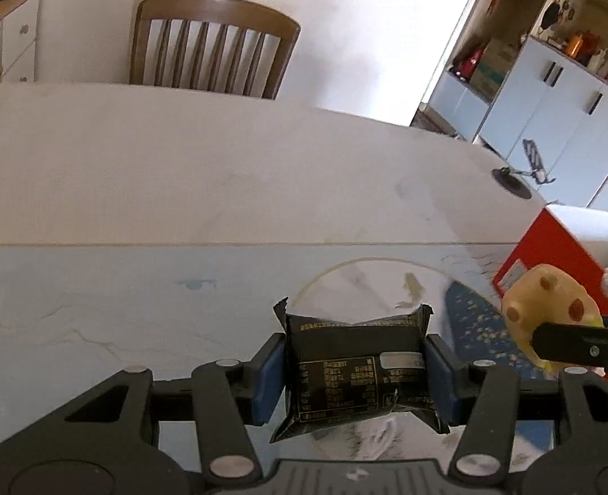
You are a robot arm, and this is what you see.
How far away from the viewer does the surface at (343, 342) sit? 5.5 inches
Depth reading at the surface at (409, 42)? 48.8 inches
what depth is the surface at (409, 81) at 53.2 inches
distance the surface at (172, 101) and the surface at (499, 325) 18.7 inches
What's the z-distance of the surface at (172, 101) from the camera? 20.2 inches
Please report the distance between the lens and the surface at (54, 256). 11.2 inches
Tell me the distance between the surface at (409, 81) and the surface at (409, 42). 6.0 inches
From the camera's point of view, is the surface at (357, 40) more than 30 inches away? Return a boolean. True
